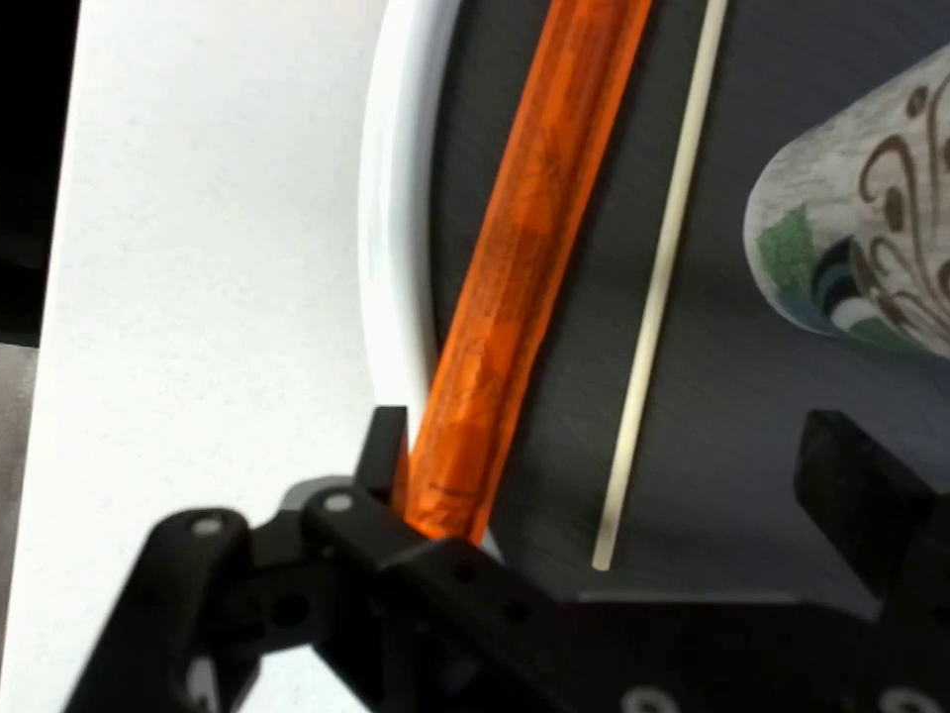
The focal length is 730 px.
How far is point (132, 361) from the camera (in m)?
0.21
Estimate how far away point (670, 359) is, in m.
0.21
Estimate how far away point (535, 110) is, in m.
0.19
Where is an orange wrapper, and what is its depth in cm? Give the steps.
Location: (511, 288)
Endpoints: (474, 247), (565, 276)
Apparent size = sqrt((565 - 474)**2 + (276 - 247)**2) = 96 px
Actual size ~ 2.6 cm
Distance from the camera = focal length * actual size / apparent size = 730 * 2.6 / 96 = 19.8 cm
